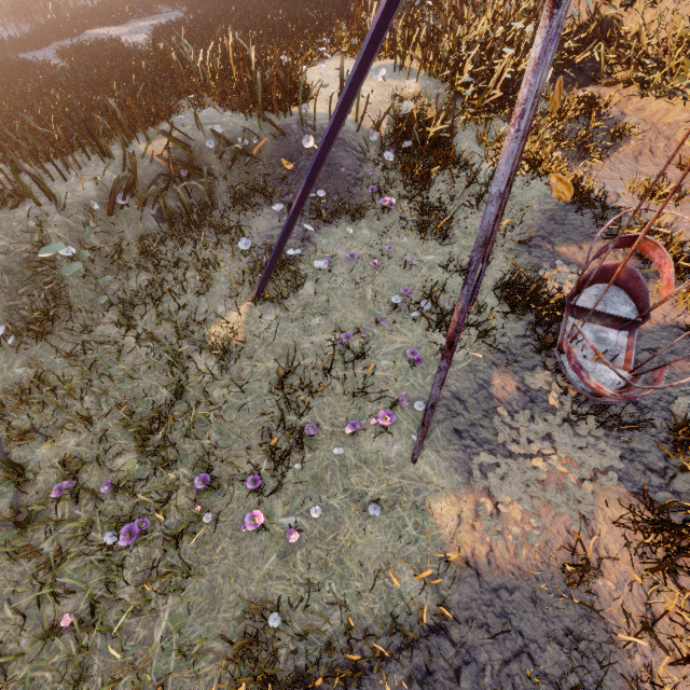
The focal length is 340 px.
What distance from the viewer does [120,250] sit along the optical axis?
6.84 m

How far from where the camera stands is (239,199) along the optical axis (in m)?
8.28

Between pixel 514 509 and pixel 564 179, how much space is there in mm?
4103

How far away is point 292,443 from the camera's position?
4.41m

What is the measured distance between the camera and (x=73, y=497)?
13.5ft

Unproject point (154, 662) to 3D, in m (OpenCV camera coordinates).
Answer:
(-1.76, 2.93, 3.19)

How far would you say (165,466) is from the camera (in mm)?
4145

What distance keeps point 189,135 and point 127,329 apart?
5.36 metres

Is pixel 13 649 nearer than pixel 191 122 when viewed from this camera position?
Yes

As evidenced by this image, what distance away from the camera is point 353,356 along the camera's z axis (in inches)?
197

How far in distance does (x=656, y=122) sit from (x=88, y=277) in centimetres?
1359

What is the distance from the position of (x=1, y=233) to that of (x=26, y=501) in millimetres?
4808

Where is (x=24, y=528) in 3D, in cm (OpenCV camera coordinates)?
(-369, 212, 397)

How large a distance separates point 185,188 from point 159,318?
13.0 feet

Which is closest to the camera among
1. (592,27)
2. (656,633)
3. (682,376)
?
(656,633)

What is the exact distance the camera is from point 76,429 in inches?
184

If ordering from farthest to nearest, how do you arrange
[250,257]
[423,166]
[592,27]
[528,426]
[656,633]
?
[592,27] > [423,166] > [250,257] > [528,426] > [656,633]

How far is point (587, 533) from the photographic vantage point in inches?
145

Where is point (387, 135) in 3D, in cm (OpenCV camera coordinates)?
(99, -490, 805)

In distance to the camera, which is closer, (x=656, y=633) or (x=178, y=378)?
(x=656, y=633)

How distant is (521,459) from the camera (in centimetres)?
425

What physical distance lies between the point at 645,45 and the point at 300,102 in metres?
9.91
